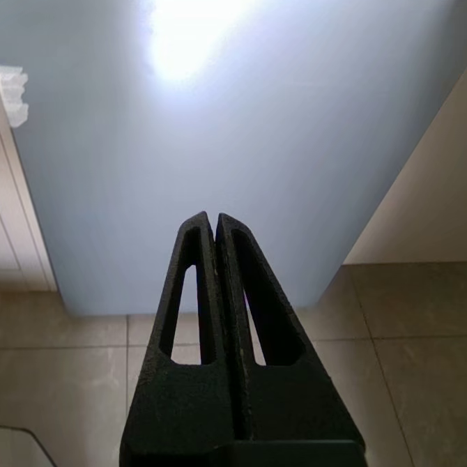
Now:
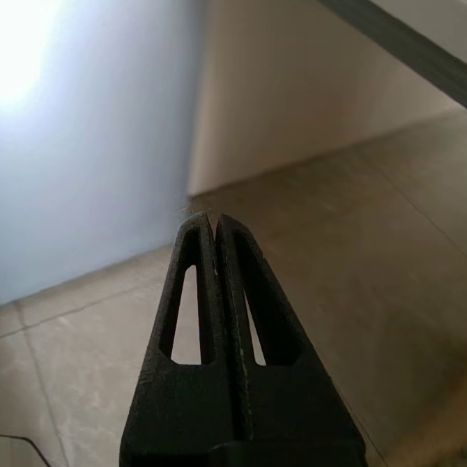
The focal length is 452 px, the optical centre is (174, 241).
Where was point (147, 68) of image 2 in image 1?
[351, 139]
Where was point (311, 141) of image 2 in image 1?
out of view
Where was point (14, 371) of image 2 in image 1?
[105, 386]
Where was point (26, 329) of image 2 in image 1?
[128, 347]
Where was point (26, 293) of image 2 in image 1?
[140, 311]
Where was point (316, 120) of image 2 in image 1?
out of view
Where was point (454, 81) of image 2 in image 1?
out of view
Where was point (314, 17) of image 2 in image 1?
out of view
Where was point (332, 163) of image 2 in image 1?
out of view
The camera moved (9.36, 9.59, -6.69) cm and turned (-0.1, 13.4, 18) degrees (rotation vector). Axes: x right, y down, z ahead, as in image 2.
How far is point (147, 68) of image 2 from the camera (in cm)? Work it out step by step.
Match in image 1: (351, 139)
Lens distortion: small
Corrected for the turn = (351, 139) rotated by (0.1, -13.4, -18) degrees = (202, 112)
Disparity in x = 202 − 147 = 55 px
Pixels from centre = 202 − 174 = 28 px
Depth = (focal length × move right − pixels from centre × move ahead) ÷ disparity = (452 × 9.36 − 28 × (-6.69)) ÷ 55 = (4230.72 − (-187.32)) ÷ 55 = 4418.04 ÷ 55 = 80.3 cm
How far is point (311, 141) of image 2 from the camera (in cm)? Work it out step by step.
Match in image 1: out of view, so can't triangulate
Depth ≈ 133.1 cm
